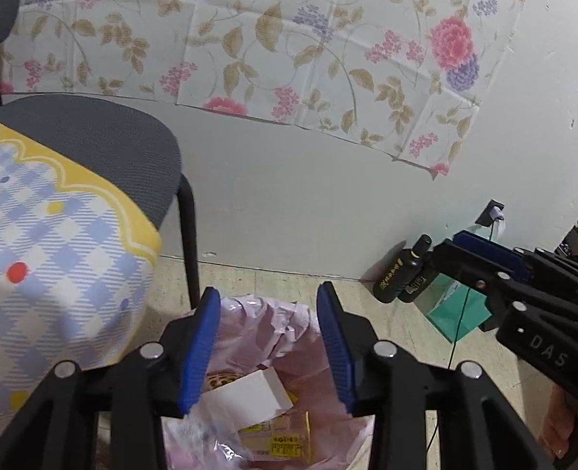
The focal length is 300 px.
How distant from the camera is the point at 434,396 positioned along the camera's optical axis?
66mm

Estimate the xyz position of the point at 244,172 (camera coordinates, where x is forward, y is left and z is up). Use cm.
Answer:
(57.3, 8.8, 12.3)

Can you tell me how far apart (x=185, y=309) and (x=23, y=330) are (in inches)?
21.93

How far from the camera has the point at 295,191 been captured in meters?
0.62

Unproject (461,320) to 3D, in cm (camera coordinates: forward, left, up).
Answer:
(75.6, -51.7, -25.5)

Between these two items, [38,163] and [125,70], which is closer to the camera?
[38,163]

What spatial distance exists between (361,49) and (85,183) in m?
0.46

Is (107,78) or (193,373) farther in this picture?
(107,78)

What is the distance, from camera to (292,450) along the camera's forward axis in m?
0.34

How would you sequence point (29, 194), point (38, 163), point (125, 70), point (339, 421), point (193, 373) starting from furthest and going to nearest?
point (125, 70) → point (339, 421) → point (38, 163) → point (29, 194) → point (193, 373)

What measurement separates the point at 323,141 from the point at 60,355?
20.85 inches

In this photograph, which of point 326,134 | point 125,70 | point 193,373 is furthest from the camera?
point 326,134

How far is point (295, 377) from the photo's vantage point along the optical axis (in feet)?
1.44

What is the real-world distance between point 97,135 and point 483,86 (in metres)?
0.68

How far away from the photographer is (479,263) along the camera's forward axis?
13.8 cm

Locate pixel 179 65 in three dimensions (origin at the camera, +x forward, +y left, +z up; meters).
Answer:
(0.408, 0.177, 0.279)

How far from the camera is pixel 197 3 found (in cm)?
33.9

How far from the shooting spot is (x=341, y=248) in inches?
30.06

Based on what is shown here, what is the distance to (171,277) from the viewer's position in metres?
0.69

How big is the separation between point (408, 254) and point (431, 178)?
0.22 m

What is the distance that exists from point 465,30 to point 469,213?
50.4 cm

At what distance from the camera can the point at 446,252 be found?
6.07 inches

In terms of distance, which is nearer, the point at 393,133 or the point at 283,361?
the point at 283,361
